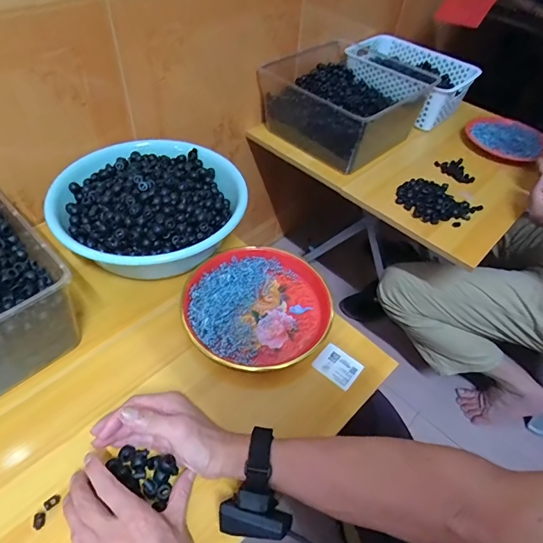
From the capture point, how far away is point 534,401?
85.3cm

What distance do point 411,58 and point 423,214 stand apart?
0.431 meters

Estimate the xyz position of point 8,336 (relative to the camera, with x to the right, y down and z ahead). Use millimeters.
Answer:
(-291, 72, 439)

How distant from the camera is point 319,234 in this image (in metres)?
1.189

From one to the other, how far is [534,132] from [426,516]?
735mm

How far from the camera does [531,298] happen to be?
2.434 feet

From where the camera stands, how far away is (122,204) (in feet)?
1.908

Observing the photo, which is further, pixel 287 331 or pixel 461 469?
pixel 287 331

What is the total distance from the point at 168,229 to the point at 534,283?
2.214 feet

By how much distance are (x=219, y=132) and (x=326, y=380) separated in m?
0.591

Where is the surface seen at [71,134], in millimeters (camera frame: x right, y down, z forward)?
(-319, -218, 631)

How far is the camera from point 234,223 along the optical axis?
22.57 inches

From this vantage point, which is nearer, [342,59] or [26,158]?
[26,158]

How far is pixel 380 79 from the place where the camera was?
2.832ft

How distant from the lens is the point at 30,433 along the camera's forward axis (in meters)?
0.512

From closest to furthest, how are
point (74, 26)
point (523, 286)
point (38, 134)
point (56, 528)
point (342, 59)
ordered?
point (56, 528), point (74, 26), point (38, 134), point (523, 286), point (342, 59)

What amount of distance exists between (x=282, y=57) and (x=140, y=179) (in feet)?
1.459

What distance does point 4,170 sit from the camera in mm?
604

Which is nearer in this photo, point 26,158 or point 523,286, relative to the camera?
point 26,158

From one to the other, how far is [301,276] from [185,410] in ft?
0.956

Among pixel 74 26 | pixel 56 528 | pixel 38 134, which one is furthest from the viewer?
pixel 38 134

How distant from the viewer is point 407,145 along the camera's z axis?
902 mm

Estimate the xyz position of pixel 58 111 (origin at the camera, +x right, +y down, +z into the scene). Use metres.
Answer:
(-0.322, -0.241, 0.598)
